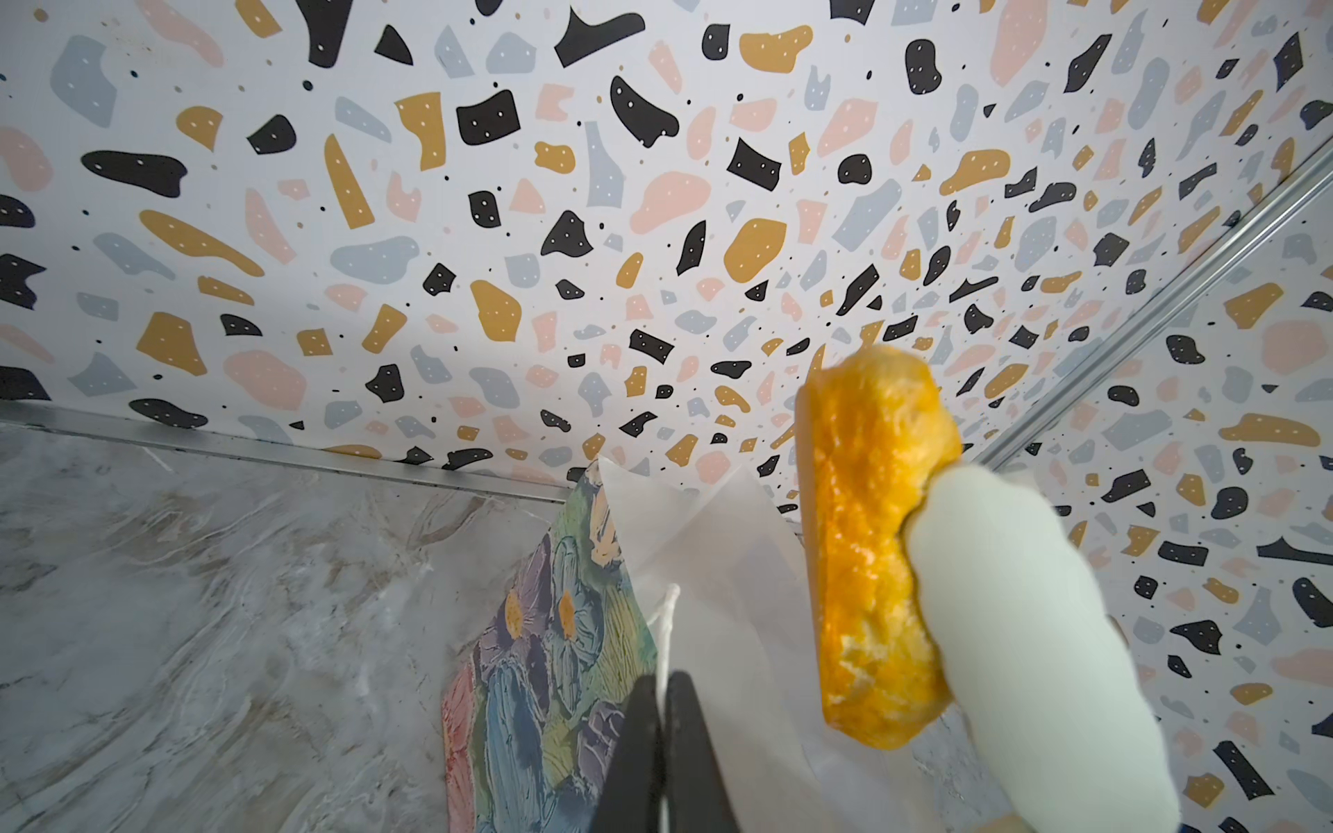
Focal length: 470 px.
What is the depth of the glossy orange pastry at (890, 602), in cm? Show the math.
Physical size ≈ 9.8 cm
Edges: (871, 346), (901, 745)
Apparent size = √((901 − 871)² + (745 − 346)²) = 400 px
Depth = focal length × physical size ÷ apparent size = 470 × 9.8 ÷ 400 = 11.5 cm
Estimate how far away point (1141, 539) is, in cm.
67.5
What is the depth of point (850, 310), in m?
0.549
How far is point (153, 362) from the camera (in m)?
0.381
